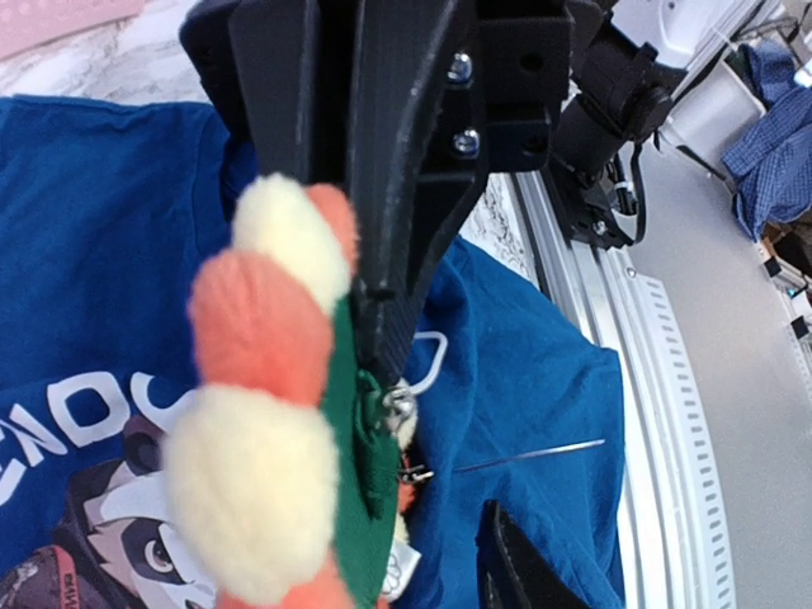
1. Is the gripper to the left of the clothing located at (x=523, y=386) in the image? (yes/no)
Yes
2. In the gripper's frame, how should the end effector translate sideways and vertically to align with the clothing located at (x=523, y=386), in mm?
61 millimetres to the right, 44 millimetres down
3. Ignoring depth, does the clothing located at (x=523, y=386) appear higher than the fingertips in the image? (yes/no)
Yes
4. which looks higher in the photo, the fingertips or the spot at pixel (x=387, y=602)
The fingertips
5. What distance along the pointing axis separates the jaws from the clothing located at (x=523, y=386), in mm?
About 114 millimetres
